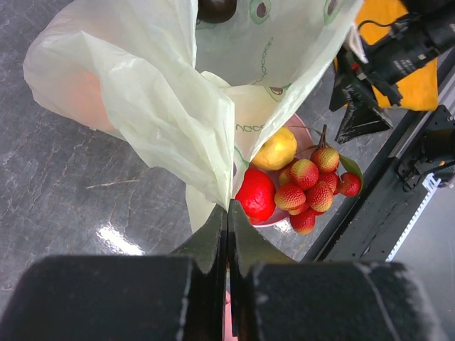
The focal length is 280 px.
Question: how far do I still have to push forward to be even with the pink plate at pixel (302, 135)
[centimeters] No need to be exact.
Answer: Around 26 centimetres to go.

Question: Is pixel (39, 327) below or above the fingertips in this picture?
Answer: In the picture, pixel (39, 327) is below the fingertips.

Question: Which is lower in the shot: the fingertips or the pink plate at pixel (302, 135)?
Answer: The fingertips are lower in the shot.

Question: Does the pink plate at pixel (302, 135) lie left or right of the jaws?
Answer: That's right.

